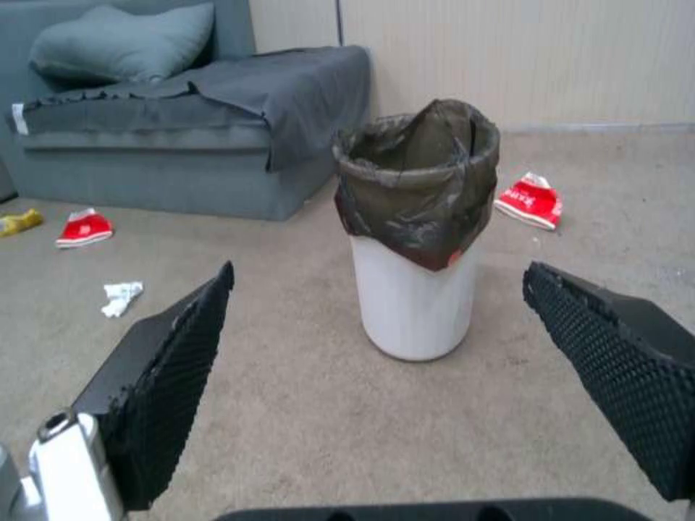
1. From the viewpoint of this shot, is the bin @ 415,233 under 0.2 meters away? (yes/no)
no
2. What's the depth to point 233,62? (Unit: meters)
The depth is 1.61 meters.
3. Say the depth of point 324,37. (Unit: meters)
It's about 1.63 meters away.
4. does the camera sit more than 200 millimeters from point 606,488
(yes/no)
yes
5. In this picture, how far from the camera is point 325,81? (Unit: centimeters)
The depth is 118 centimeters.
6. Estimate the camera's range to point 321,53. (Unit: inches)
Approximately 56 inches.
